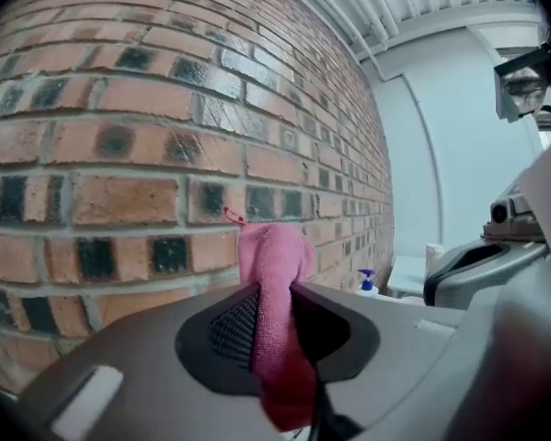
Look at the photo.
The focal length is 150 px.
Please report the distance between the lens and the surface at column 234, row 236. Give it in centimeters. Return JSON. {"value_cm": 18.7}
Please report the distance between the lens and the cloth near column 273, row 259. Give it in centimeters. Return JSON. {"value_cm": 10.3}
Please report the distance between the lens and the surface at column 353, row 198. Give it in centimeters. Return JSON. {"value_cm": 44.0}
Please report the distance between the lens and the surface at column 326, row 147. Give it in centimeters. Return JSON. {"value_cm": 33.5}
Please report the distance between the lens and the surface at column 131, row 200. Give it in centimeters. Return JSON. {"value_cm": 11.0}
Please report the distance between the lens and the surface at column 177, row 241. Give it in centimeters. Return JSON. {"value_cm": 14.2}
